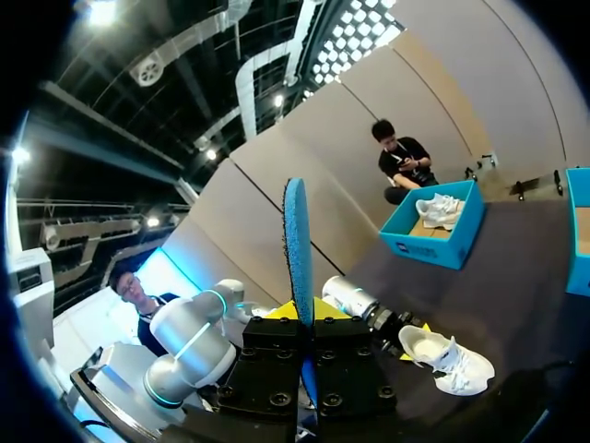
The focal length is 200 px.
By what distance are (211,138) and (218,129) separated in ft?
1.390

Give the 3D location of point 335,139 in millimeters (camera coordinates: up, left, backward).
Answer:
(884, -273, -1825)

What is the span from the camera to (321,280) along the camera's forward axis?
5.956ft

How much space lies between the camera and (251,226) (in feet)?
5.737

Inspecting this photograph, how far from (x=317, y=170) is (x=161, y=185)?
17.658 feet

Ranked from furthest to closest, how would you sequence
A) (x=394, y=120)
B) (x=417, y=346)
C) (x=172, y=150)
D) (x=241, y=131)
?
(x=241, y=131)
(x=172, y=150)
(x=394, y=120)
(x=417, y=346)

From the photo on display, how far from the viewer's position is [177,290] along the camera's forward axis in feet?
4.881

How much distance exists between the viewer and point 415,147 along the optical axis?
4.876ft

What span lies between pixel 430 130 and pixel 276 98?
202.22 inches

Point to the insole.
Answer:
[297,240]

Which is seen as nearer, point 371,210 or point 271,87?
point 371,210

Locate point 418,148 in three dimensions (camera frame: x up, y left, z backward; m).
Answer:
(0.727, -1.023, -1.479)

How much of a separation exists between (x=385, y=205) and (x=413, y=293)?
1.588 meters

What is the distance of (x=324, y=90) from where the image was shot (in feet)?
5.480

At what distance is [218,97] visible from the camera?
4047 millimetres

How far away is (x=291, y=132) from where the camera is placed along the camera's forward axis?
70.58 inches

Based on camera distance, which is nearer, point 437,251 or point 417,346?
point 417,346

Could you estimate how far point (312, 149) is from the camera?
1849 mm
